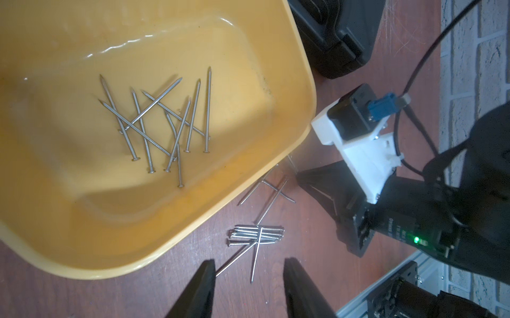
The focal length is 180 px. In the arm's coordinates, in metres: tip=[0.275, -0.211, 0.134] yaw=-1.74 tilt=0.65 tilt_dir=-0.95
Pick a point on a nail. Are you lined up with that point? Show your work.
Nail: pixel (103, 81)
Going straight down, the gripper lands at: (200, 209)
Error right in the picture: about -0.083 m
Error up in the picture: about 0.116 m
Picture right, in the arm's axes = (cos(yaw), sin(yaw)) = (cos(-1.74), sin(-1.74)) = (-0.168, -0.986)
Picture up, in the arm's axes = (-sin(yaw), cos(yaw)) = (0.986, -0.168)
Move = error right * picture right + error up * picture up = -0.083 * (-0.168, -0.986) + 0.116 * (0.986, -0.168) = (0.128, 0.062) m
New position = tip + move = (0.275, -0.211) + (0.128, 0.062) = (0.403, -0.149) m
Distance to move = sqrt(0.128^2 + 0.062^2) = 0.142 m
Lined up (within 0.02 m)? 0.142 >= 0.02, so no
